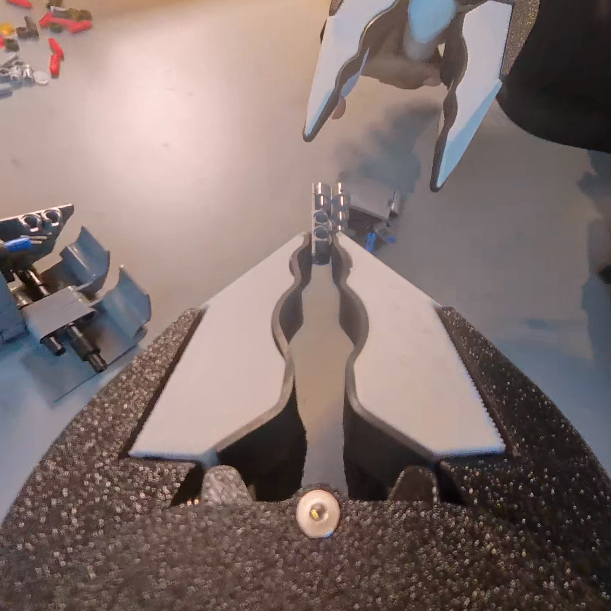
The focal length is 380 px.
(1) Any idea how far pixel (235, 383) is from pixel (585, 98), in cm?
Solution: Roughly 40.4 centimeters.
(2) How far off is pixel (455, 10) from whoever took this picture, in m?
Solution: Roughly 0.199 meters.
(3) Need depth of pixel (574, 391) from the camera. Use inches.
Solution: Around 8.4 inches.
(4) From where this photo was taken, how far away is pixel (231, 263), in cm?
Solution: 20.6 centimeters or so.
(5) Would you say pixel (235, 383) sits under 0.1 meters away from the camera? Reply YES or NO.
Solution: YES
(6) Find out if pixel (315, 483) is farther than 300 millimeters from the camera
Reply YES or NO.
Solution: NO
